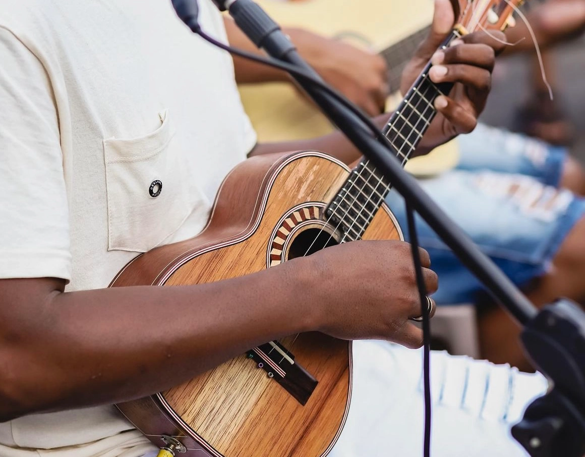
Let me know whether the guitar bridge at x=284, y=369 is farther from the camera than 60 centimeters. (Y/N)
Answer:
Y.
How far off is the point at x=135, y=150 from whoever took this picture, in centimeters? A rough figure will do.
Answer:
90
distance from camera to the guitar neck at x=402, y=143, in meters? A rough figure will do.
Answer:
1.03
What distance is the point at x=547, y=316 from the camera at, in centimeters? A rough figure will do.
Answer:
72
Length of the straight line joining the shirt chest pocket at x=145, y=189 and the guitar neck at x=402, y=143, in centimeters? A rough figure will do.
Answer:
27
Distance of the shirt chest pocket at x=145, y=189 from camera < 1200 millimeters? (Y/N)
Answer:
Y.
